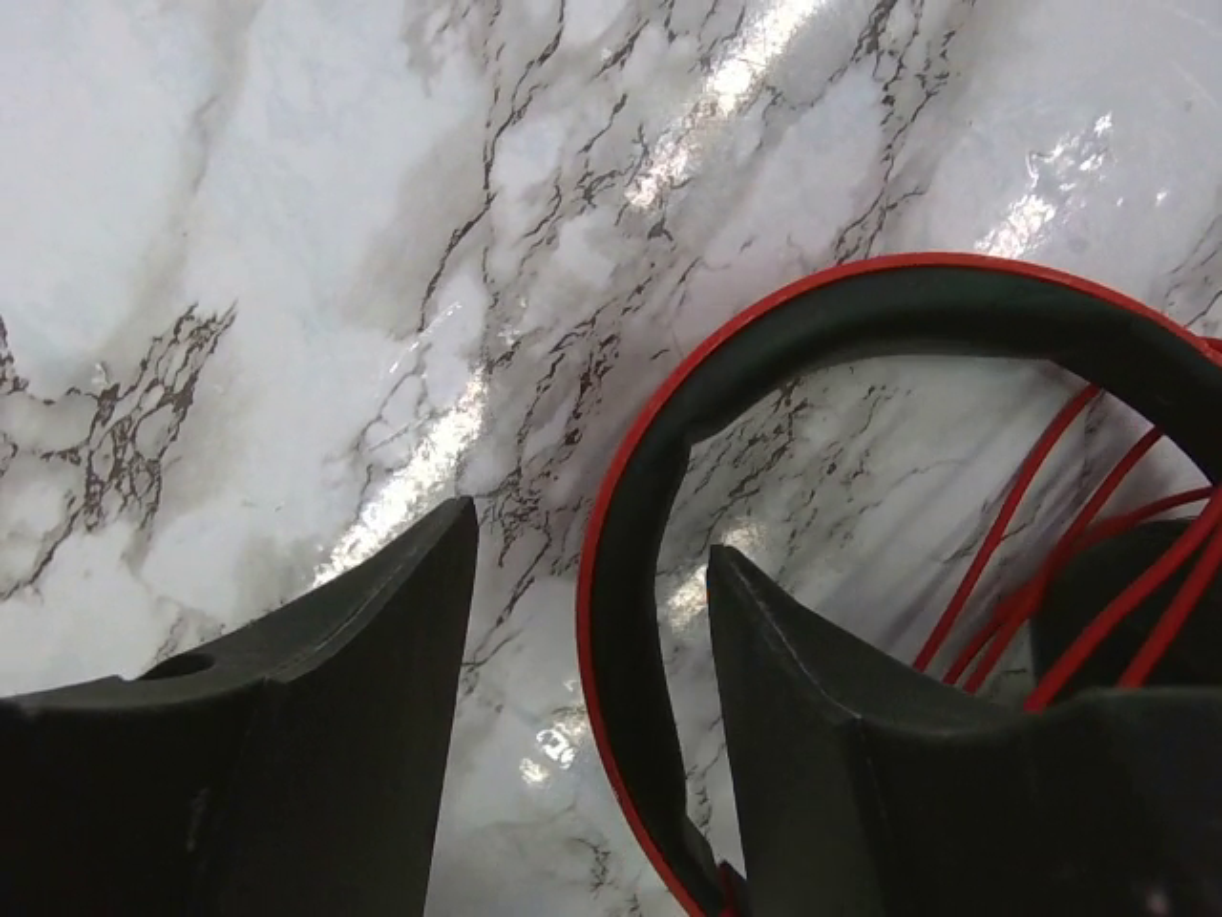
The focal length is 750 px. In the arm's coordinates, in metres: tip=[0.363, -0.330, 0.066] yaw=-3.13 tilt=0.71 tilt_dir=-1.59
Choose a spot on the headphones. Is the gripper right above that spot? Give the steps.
Headphones: at (898, 304)
Spot straight below the gripper: (585, 546)
Error right in the picture ~ 0.067 m
Error up in the picture ~ 0.051 m
Picture right, in the arm's axes = (cos(yaw), sin(yaw)) = (cos(-3.13), sin(-3.13)) = (-1.000, -0.012)
Picture up, in the arm's axes = (-sin(yaw), cos(yaw)) = (0.012, -1.000)
Move = error right * picture right + error up * picture up = 0.067 * (-1.000, -0.012) + 0.051 * (0.012, -1.000) = (-0.066, -0.052) m
Goal = tip + move = (0.363, -0.330) + (-0.066, -0.052) = (0.297, -0.382) m
Distance to move = sqrt((-0.066)**2 + (-0.052)**2) = 0.084 m
Lined up (within 0.02 m)? 0.084 >= 0.02, so no
